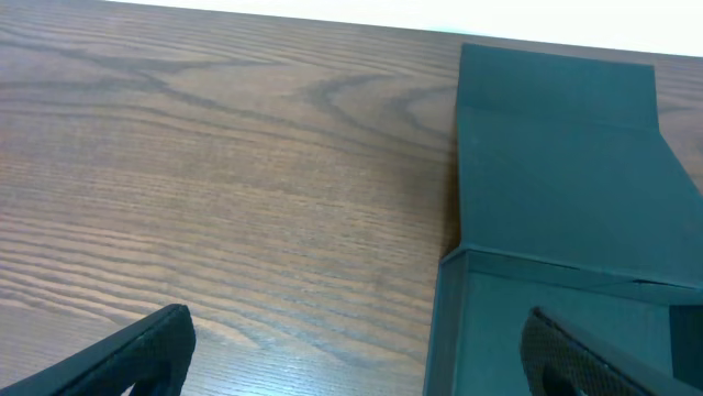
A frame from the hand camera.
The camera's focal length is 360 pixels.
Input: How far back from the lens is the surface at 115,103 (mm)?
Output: Roughly 388 mm
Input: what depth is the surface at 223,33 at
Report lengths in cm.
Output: Roughly 41.1 cm
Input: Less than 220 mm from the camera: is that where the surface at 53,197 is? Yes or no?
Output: No
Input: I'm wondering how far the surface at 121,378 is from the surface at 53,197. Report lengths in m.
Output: Roughly 0.391 m
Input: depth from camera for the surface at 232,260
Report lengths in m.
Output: Roughly 0.332 m
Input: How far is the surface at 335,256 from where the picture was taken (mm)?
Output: Roughly 328 mm
